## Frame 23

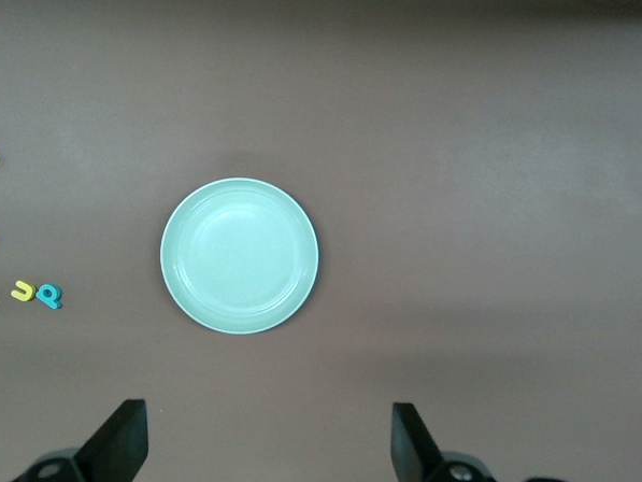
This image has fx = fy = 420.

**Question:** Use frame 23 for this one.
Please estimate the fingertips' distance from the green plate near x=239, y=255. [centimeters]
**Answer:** 39.3

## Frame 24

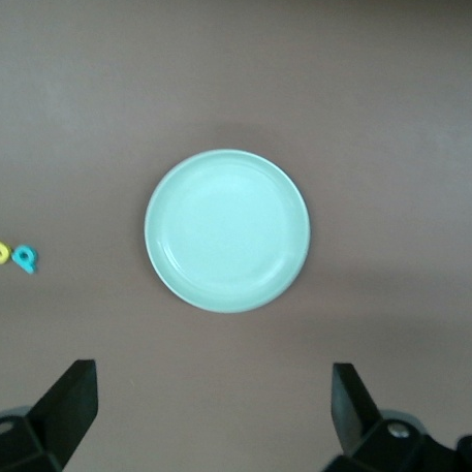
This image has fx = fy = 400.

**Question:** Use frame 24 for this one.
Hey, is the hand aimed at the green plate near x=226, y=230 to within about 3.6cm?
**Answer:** Yes

